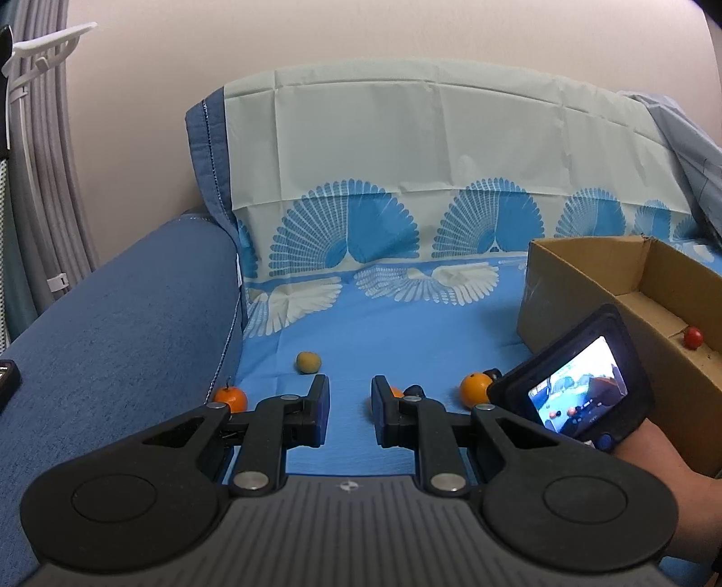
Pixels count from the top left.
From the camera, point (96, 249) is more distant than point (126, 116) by 13.2cm.
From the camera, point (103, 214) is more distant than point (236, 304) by 20.2cm.
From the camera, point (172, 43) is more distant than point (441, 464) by 47.8cm.
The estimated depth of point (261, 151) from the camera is 53.9cm.
